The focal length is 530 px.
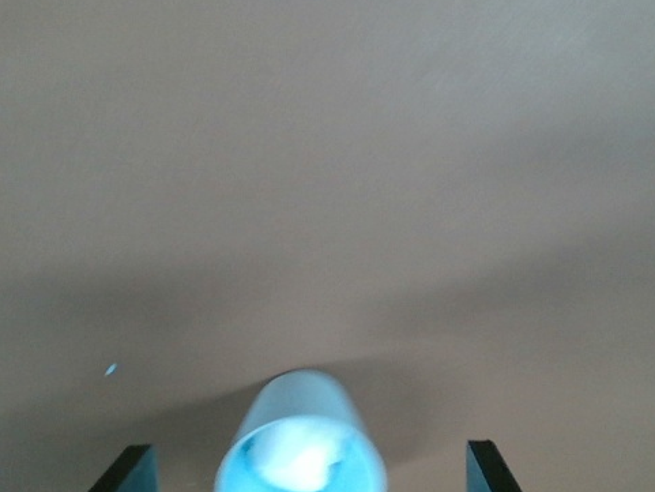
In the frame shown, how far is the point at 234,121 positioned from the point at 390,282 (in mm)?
129

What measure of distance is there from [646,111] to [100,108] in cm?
31.3

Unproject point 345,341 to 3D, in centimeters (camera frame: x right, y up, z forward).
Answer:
(1.1, -5.8, 32.0)

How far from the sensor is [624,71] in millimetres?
300

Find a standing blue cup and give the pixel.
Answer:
(305, 420)

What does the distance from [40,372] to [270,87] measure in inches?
8.39

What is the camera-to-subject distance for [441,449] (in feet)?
1.098

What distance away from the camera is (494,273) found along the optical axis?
0.317 m

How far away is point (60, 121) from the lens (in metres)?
0.291

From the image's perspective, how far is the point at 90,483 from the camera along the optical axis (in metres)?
0.325

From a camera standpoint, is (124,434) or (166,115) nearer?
(166,115)

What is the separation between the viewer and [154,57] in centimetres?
29.0

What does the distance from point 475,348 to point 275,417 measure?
13.7 cm

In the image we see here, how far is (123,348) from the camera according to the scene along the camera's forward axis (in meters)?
0.313

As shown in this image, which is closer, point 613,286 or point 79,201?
point 79,201

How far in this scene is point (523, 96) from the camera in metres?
0.301

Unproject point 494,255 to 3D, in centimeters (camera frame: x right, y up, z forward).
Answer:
(10.2, -0.6, 31.6)
